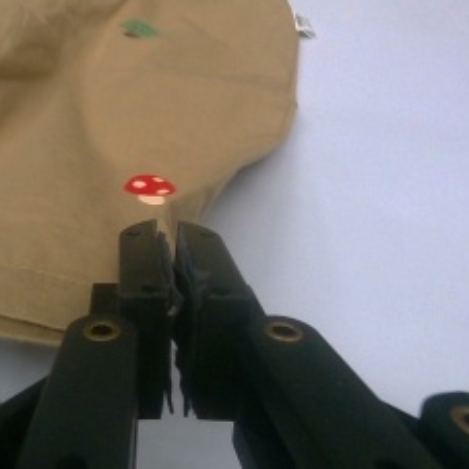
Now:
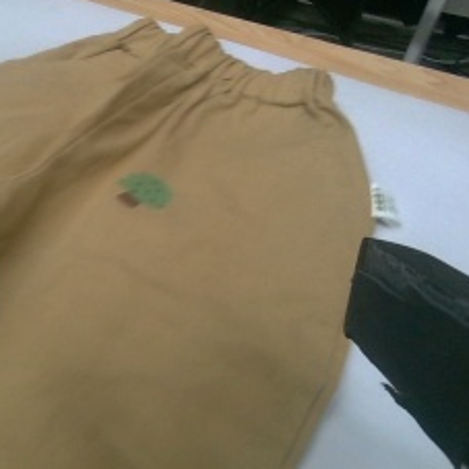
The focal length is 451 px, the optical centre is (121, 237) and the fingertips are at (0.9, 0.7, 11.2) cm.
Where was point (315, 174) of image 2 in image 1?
[254, 7]
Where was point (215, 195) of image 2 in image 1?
[191, 27]
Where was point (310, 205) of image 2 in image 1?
[256, 27]
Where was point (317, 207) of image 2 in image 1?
[260, 27]
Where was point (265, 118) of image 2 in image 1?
out of view
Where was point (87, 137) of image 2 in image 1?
out of view
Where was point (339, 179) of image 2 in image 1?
[271, 9]
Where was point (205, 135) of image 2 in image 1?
out of view
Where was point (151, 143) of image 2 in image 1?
[132, 0]
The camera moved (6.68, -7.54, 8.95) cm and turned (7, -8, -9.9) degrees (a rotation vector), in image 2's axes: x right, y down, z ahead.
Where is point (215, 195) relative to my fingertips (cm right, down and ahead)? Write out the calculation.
In image 1: (191, 27)
Lens distortion: small
Without the rotation = (191, 27) rotated by (-7, 8, 9.9) degrees = (283, 104)
Shift in y = 104 − 195 = -91 px
Pixels from centre = 104 − 237 = -133 px
Depth = (focal length × move down − pixels from centre × move ahead) / shift = (451 × (-7.54) − (-133) × 8.95) / (-91) = (-3400.54 − (-1190.35)) / (-91) = -2210.19 / (-91) = 24.3 cm
Right of the camera = (x − centre x) × depth / focal length = (215 − 121) × 24.3 / 451 = 5.1 cm
Down from the camera = (y − centre y) × depth / focal length = (195 − 237) × 24.3 / 451 = -2.3 cm
Offset = (right, down, depth) − fingertips = (5.1, -2.3, 24.3) − (0.9, 0.7, 11.2) = (4.2, -3.0, 13.1) cm
Between the fingers? no
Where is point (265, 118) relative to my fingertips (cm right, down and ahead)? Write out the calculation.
In image 1: out of view, so can't triangulate
Depth ≈ 28.7 cm
Right of the camera = (x − centre x) × depth / focal length = (265 − 121) × 28.7 / 451 = 9.2 cm
Down from the camera = (y − centre y) × depth / focal length = (118 − 237) × 28.7 / 451 = -7.6 cm
Offset = (right, down, depth) − fingertips = (9.2, -7.6, 28.7) − (0.9, 0.7, 11.2) = (8.3, -8.3, 17.5) cm
Between the fingers? no
